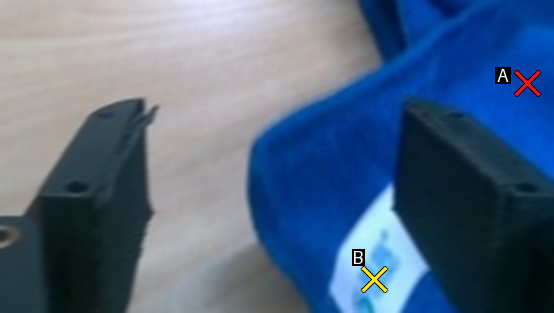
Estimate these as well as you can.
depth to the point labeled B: 0.14 meters
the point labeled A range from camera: 0.18 meters
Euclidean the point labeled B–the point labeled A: 0.09 meters
